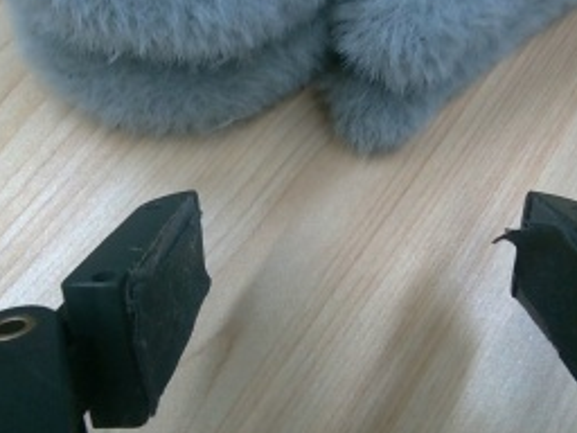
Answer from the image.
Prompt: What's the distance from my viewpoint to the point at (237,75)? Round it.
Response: 0.12 meters

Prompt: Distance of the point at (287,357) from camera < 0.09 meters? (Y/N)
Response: N

